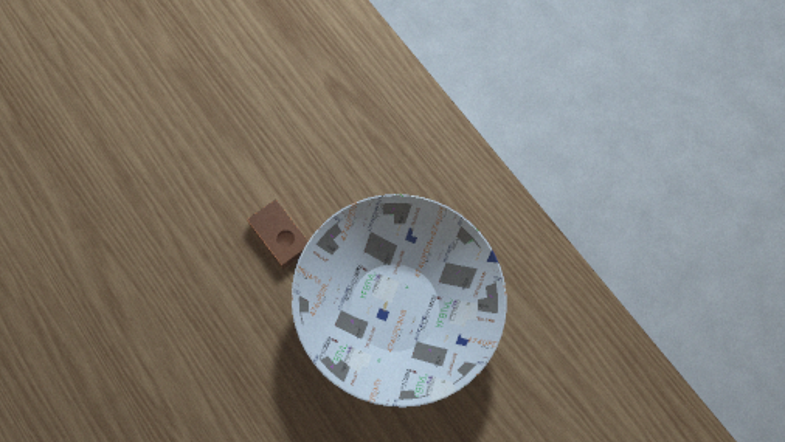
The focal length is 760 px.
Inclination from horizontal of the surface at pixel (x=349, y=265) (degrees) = 44
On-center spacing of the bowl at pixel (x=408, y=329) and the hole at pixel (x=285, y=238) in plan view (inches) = 5.6
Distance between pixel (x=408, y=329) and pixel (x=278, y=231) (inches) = 7.0
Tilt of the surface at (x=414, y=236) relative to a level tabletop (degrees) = 45
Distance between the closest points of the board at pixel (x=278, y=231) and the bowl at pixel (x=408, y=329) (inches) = 1.5
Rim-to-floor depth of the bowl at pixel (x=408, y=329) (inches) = 2.4
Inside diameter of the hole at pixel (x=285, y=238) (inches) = 0.8
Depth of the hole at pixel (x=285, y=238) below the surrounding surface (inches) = 0.4
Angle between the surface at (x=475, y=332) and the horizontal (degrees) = 46
